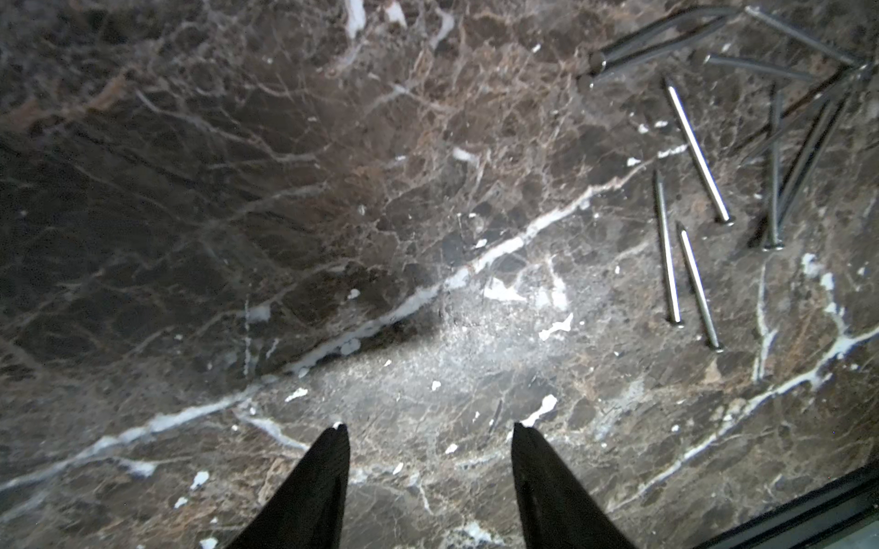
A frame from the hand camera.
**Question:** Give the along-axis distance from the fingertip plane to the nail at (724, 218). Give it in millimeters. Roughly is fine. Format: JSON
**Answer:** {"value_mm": 81}

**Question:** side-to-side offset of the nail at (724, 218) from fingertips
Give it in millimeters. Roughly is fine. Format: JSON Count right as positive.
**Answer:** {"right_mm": 142}

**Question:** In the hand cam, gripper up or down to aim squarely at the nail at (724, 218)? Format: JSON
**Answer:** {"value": "up"}

